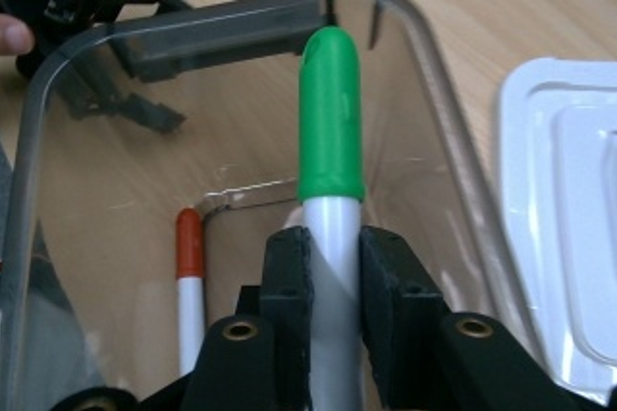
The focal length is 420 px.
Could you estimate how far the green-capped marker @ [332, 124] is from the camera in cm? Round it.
approximately 11 centimetres
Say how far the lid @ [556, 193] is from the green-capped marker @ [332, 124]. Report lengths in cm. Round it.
approximately 21 centimetres
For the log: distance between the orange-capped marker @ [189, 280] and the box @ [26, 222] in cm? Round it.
approximately 11 centimetres
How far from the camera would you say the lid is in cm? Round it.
approximately 26 centimetres
